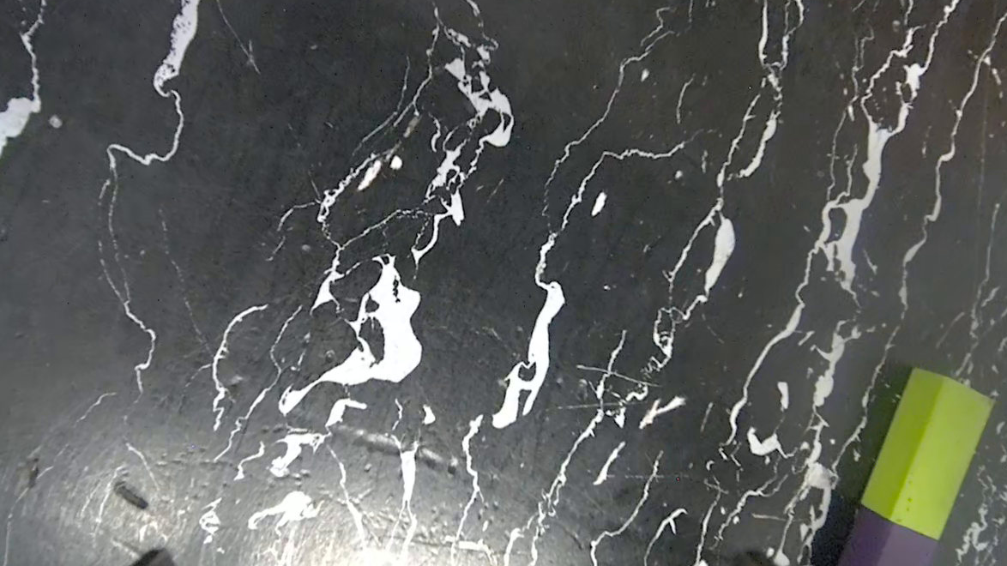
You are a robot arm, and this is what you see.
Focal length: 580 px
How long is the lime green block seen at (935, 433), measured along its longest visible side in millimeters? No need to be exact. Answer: 60 millimeters
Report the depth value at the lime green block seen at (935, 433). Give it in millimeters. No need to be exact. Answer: 236 millimeters
